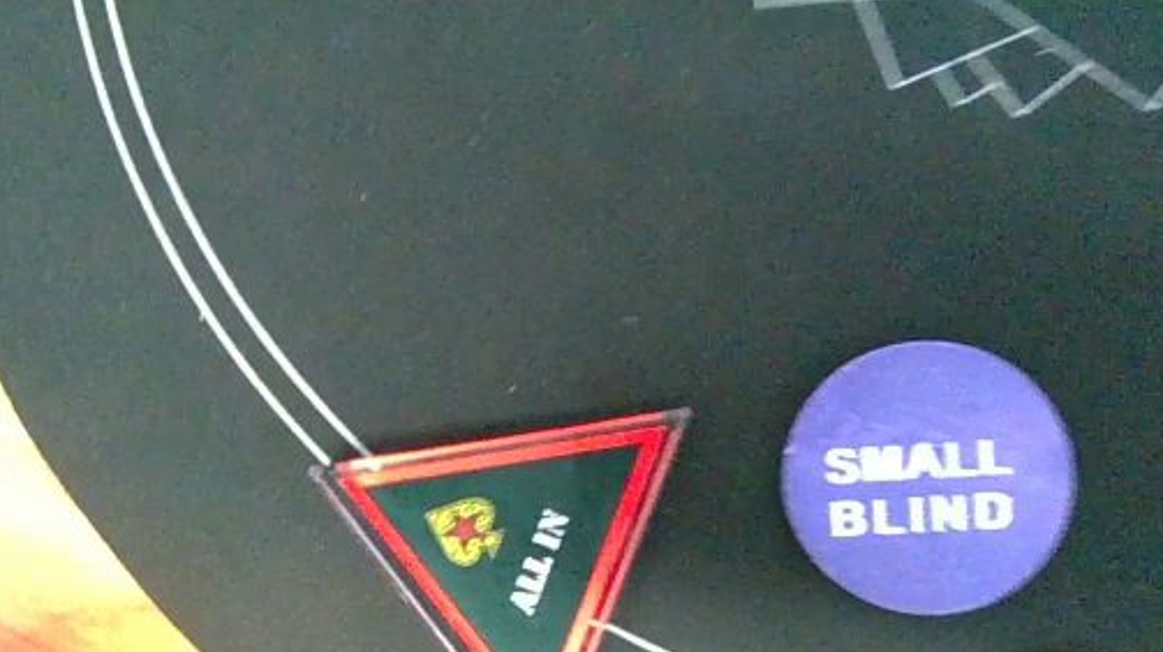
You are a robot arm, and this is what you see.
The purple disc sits 0.15 meters from the camera.
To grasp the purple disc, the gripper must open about 0.05 meters.
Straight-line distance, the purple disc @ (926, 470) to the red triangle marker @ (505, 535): 0.07 meters.
